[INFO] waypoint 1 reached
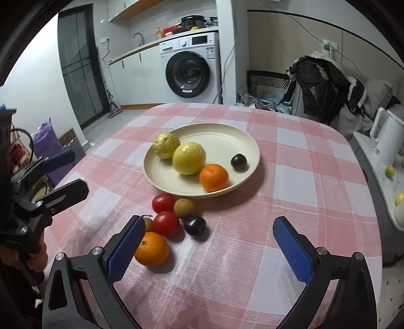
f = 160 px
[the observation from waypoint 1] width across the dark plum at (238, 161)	2.5cm
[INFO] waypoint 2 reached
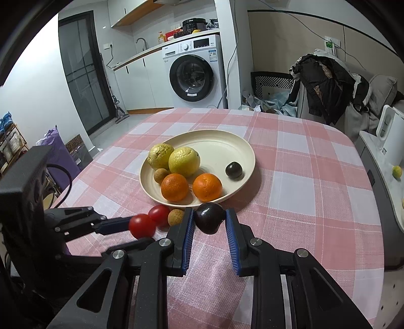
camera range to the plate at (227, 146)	29.8cm
